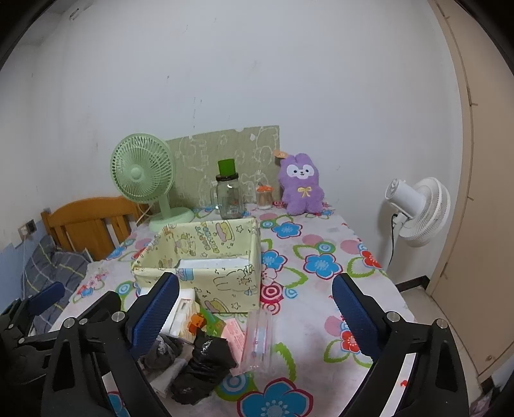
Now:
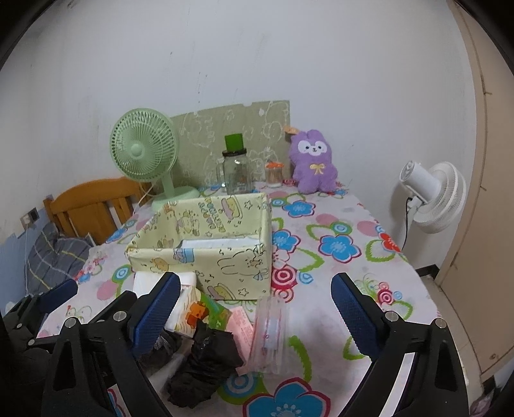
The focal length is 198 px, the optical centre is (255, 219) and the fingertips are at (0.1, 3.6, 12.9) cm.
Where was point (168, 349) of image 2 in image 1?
[171, 354]
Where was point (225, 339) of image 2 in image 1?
[220, 343]
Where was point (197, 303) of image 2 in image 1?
[197, 314]
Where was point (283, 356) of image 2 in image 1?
[270, 359]
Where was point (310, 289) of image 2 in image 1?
[295, 302]
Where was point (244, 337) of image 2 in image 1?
[237, 344]
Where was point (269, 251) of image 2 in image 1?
[258, 270]
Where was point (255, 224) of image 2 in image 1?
[246, 246]
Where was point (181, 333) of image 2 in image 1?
[183, 339]
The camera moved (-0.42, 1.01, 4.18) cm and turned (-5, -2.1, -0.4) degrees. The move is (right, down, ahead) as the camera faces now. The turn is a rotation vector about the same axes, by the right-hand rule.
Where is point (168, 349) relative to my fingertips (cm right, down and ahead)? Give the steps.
In image 1: (171, 354)
Lens distortion: too large to triangulate
Estimated depth: about 17.1 cm
Right of the camera: about -9.8 cm
Down from the camera: about 14.6 cm
From the fingertips = (right, down, depth) - fingertips = (-9.8, 14.6, 17.1) - (0.1, 3.6, 12.9) = (-9.9, 11.0, 4.2) cm
Between the fingers? no
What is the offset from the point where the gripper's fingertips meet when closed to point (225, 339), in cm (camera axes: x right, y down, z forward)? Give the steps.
In image 1: (220, 343)
Lens distortion: too large to triangulate
Estimated depth: about 16.8 cm
Right of the camera: about -3.0 cm
Down from the camera: about 11.8 cm
From the fingertips = (right, down, depth) - fingertips = (-3.0, 11.8, 16.8) - (0.1, 3.6, 12.9) = (-3.1, 8.2, 3.9) cm
Between the fingers? no
